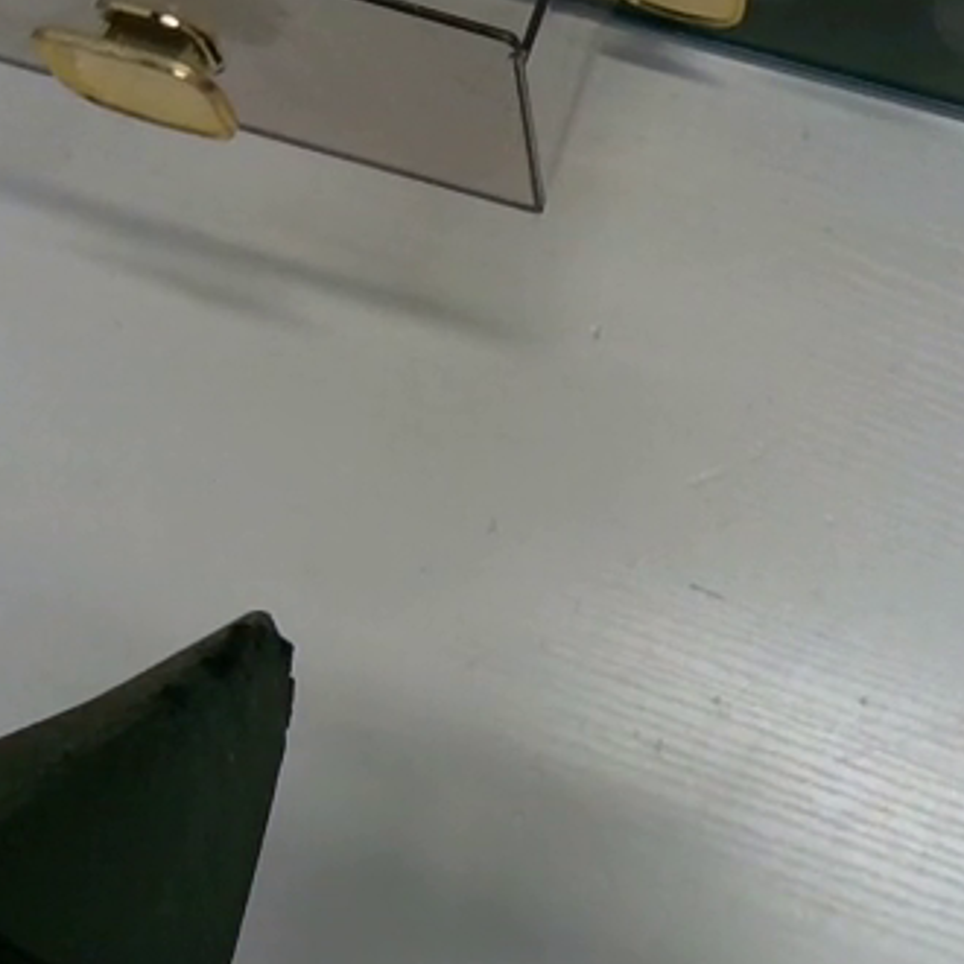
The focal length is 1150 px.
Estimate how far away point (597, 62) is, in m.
0.362
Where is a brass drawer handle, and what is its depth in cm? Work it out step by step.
Pixel: (147, 68)
Edges: (41, 27), (216, 85)
Apparent span = √((216 − 41)² + (85 − 27)²) = 184 px
Real span ≈ 3.5 cm
Distance from the camera = focal length × real span ÷ apparent span = 1150 × 3.5 ÷ 184 = 21.9 cm
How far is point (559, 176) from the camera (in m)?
0.351
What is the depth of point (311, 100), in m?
0.236
